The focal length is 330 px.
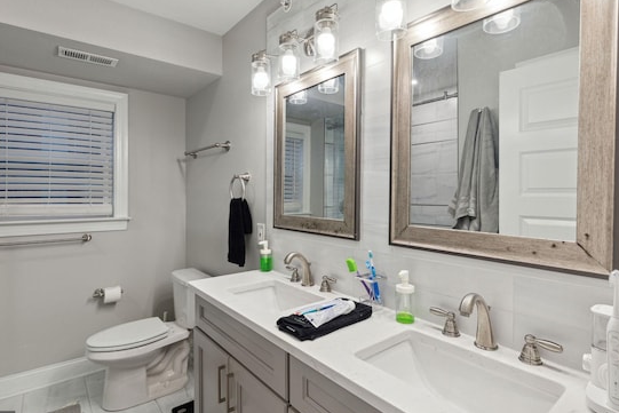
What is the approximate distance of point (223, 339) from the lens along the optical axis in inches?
54.4

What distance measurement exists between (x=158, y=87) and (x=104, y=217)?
1.07 m

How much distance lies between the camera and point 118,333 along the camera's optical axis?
207 cm

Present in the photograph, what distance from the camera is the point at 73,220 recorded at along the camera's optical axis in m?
2.34

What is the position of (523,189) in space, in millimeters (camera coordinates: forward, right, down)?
(922, 580, -48)

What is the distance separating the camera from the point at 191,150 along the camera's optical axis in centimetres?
274

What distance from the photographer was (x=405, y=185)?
1.20 meters

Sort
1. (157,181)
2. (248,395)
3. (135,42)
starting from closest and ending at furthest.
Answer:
(248,395) → (135,42) → (157,181)

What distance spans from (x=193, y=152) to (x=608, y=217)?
7.92ft

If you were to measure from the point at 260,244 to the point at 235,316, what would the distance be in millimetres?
644

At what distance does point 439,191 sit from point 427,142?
17 centimetres

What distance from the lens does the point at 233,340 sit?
1309 millimetres

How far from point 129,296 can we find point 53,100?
1.53 meters

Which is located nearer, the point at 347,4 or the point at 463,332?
the point at 463,332

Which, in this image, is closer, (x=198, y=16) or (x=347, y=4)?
(x=347, y=4)

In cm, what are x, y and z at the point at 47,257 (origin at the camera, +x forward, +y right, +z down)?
(228, -180, 35)

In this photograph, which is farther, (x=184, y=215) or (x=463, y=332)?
(x=184, y=215)

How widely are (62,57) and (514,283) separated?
2.52m

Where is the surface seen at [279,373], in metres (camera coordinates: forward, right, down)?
(1.05, -0.09, 0.51)

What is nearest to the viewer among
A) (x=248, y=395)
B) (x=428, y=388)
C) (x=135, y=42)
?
(x=428, y=388)

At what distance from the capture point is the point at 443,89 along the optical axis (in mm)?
1098

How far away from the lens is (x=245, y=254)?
1.99 m

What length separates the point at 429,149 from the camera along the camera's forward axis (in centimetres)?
114
